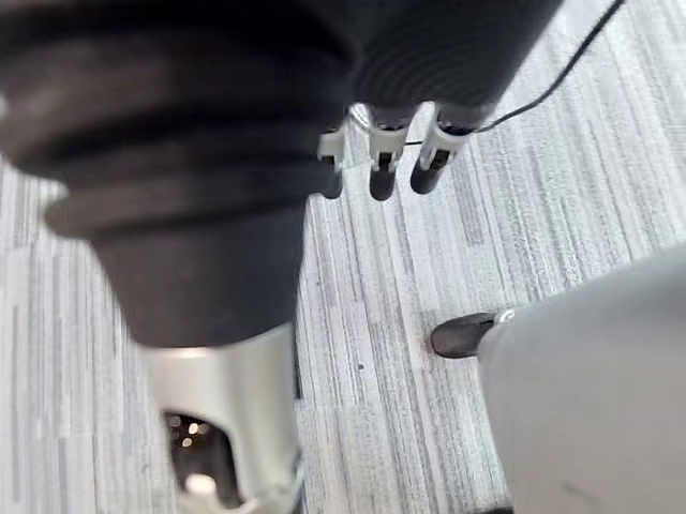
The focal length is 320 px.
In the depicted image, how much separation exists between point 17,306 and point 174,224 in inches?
53.05

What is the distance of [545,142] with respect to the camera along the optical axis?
0.578 meters

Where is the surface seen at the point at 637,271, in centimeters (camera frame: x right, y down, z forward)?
(16.3, 0.1, 17.2)

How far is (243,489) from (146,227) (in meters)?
0.073

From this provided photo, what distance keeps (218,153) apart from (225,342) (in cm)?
4.6

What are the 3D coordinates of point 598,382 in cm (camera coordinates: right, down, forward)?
(11.5, 5.0, 14.0)

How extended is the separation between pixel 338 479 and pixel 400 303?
34.0cm

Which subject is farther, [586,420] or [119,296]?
[586,420]

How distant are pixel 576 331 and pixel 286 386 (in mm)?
166

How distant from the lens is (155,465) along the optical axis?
2.387ft

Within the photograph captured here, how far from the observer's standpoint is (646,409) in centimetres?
11.1

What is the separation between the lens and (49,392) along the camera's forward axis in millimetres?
885

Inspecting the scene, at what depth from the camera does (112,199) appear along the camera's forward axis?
0.211 ft

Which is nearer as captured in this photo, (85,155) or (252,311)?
(85,155)

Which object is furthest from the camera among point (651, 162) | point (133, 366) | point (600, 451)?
point (133, 366)

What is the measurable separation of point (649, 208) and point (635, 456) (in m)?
0.580

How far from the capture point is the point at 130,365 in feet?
2.627

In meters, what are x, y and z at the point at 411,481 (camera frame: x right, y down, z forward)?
(0.129, 0.361, 0.548)

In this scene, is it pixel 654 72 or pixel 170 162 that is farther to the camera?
pixel 654 72

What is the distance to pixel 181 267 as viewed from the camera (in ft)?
0.240

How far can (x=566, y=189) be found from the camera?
554mm

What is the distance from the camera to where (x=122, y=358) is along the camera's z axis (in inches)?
32.02

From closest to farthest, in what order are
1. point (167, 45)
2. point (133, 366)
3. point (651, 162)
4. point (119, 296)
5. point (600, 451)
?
point (167, 45)
point (119, 296)
point (600, 451)
point (651, 162)
point (133, 366)
